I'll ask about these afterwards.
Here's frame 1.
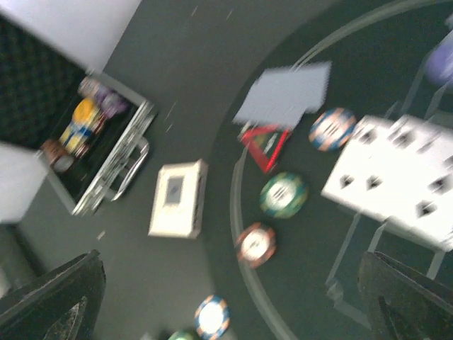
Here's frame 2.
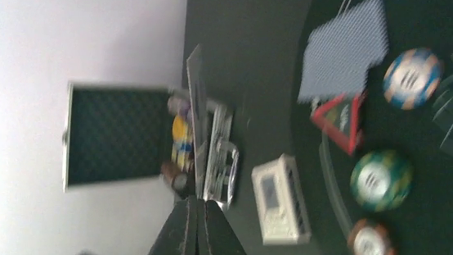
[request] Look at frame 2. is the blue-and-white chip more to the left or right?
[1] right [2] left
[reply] 1
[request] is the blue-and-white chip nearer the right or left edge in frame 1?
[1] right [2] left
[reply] 1
